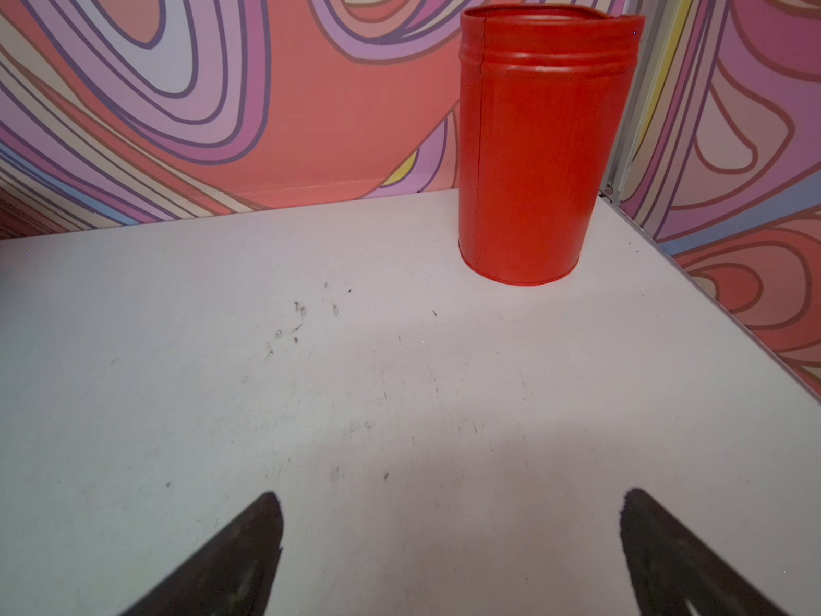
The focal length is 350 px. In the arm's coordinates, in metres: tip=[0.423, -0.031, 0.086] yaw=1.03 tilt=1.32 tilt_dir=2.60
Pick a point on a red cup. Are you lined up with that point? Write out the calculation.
Red cup: at (535, 150)
Going straight down, the gripper lands at: (456, 592)
Gap right in the image ~ 0.049 m
Gap up in the image ~ 0.195 m
Image right, in the arm's axes = (cos(yaw), sin(yaw)) = (cos(1.03), sin(1.03)) = (0.515, 0.857)
Image up, in the arm's axes = (-sin(yaw), cos(yaw)) = (-0.857, 0.515)
Move = gap right * image right + gap up * image up = 0.049 * (0.515, 0.857) + 0.195 * (-0.857, 0.515) = (-0.142, 0.142) m
Goal = tip + move = (0.423, -0.031) + (-0.142, 0.142) = (0.281, 0.111) m
Length of the move = sqrt((-0.142)**2 + 0.142**2) = 0.201 m
Lined up (within 0.02 m)? 0.201 >= 0.02, so no
